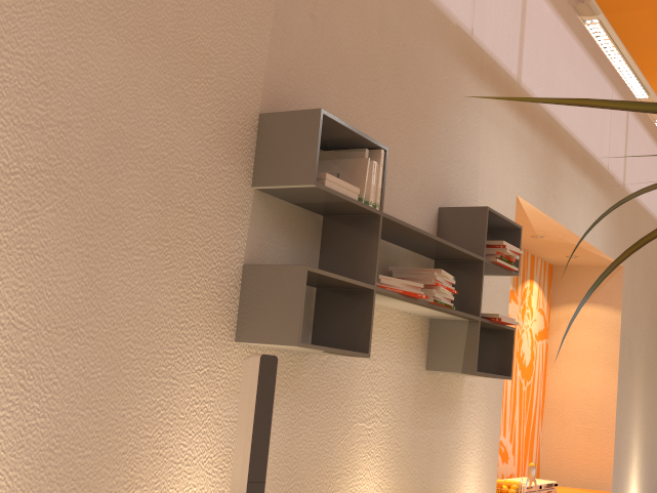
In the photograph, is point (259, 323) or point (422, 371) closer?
point (259, 323)

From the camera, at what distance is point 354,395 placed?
12.2ft

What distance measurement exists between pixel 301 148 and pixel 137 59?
639 millimetres

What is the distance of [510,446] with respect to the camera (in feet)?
23.0

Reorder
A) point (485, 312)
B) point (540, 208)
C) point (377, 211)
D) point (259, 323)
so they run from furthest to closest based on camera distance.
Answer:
point (540, 208)
point (485, 312)
point (377, 211)
point (259, 323)

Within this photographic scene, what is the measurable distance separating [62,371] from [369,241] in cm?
135

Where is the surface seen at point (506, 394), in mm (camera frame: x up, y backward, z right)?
(-1129, -6925, 1364)

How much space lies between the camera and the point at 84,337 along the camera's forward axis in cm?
246

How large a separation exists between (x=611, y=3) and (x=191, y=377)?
4.98m

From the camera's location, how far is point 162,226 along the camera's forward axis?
2722 millimetres

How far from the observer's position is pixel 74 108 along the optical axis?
243 cm

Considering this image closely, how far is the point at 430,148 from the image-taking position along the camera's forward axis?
4.33 meters

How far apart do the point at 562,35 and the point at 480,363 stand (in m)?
2.57

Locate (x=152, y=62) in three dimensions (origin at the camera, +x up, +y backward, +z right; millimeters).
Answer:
(542, -2684, -518)

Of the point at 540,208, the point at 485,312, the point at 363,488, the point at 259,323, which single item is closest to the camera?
the point at 259,323

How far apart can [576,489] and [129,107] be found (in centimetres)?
572

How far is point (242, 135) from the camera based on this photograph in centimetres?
306

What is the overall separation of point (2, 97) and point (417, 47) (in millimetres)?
2377

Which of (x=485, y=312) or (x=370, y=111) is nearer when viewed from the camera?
(x=370, y=111)

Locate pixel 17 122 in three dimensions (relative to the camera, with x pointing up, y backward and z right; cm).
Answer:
(31, -227, -77)

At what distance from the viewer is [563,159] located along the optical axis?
20.1 feet

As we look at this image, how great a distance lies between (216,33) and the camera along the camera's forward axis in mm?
2943

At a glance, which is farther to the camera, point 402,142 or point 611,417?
point 611,417
